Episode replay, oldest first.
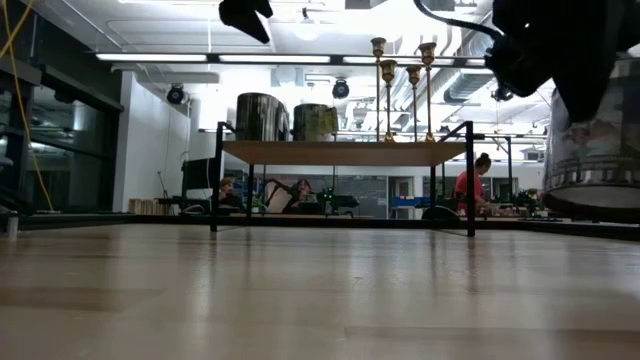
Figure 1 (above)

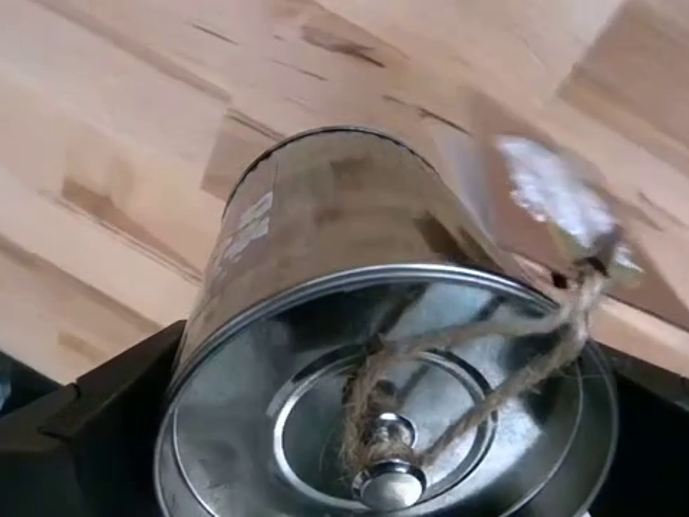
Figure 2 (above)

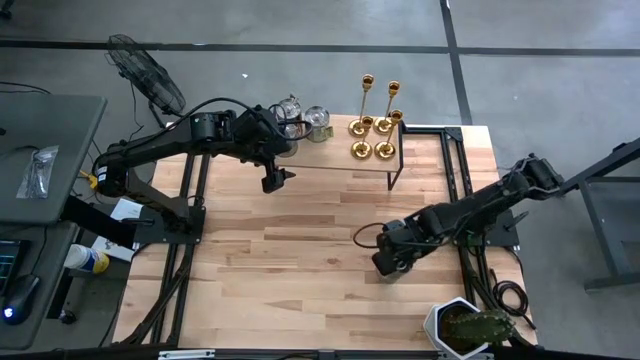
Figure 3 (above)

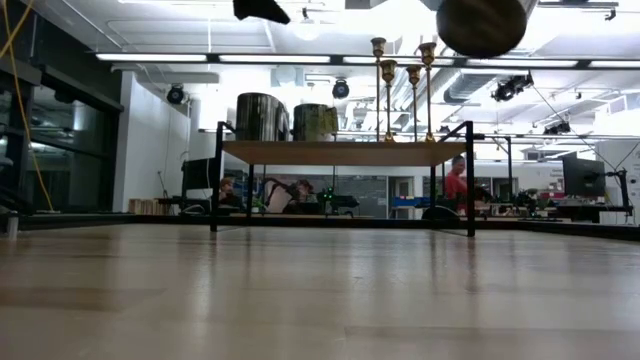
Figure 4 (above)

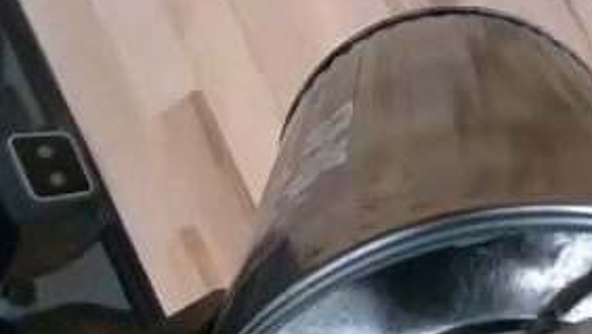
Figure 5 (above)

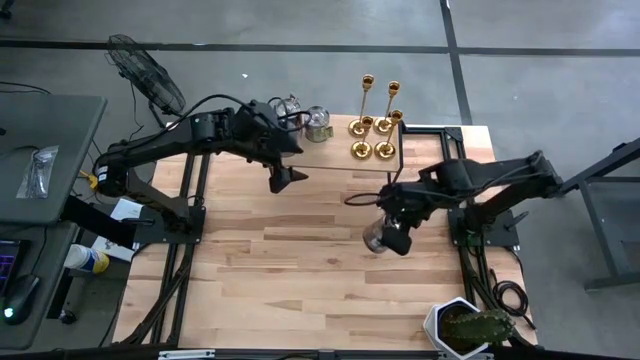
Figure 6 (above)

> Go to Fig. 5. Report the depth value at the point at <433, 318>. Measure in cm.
6.8 centimeters
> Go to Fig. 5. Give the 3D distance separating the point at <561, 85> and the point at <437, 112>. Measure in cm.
2.3 centimeters
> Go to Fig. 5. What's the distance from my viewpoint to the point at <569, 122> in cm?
8.1 centimeters
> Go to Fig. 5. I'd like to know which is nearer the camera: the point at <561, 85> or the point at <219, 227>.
The point at <561, 85>
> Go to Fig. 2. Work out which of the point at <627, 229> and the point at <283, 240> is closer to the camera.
The point at <283, 240>
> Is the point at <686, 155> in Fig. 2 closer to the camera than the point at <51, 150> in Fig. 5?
Yes
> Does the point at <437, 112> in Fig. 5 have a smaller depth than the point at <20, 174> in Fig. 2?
Yes
